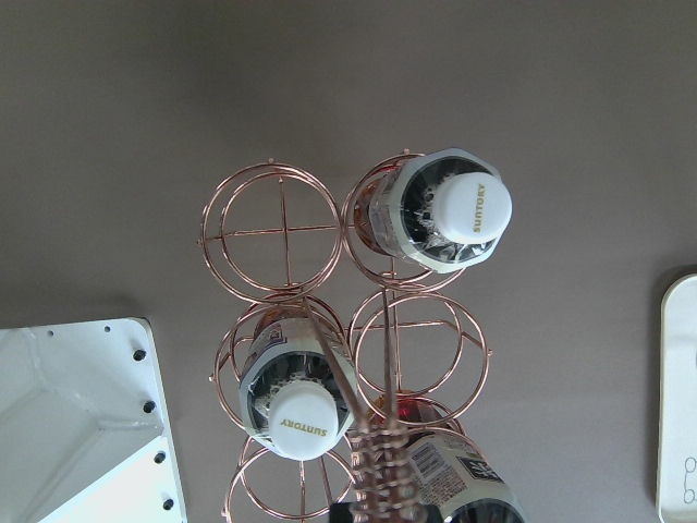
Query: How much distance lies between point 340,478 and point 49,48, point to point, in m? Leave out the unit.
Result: 0.525
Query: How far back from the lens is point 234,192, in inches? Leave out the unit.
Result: 19.1
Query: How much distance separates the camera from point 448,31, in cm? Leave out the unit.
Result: 46.5
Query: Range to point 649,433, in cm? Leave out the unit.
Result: 55.5
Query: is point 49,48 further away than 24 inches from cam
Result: no
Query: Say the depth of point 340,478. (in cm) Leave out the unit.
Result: 56.7
